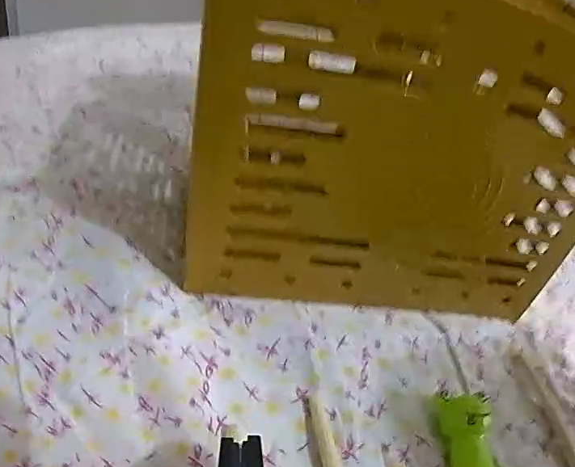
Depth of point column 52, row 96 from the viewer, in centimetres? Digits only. 26.4
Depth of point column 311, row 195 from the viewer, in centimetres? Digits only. 15.9
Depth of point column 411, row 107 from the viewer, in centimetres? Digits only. 13.8
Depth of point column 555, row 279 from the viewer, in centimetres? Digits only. 24.3
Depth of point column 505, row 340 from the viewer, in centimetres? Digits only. 20.3
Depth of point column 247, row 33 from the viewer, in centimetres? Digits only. 11.9
